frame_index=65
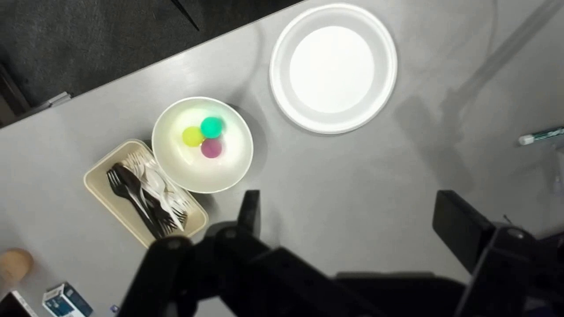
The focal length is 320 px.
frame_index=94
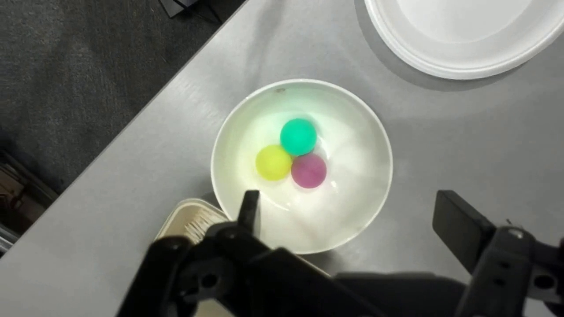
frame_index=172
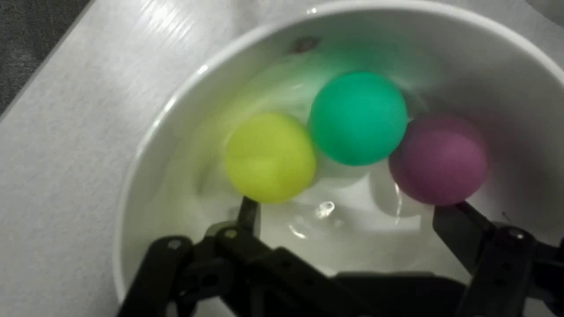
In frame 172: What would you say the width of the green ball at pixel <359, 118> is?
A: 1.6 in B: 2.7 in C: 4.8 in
A
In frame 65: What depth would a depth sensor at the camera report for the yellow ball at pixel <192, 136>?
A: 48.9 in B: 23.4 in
B
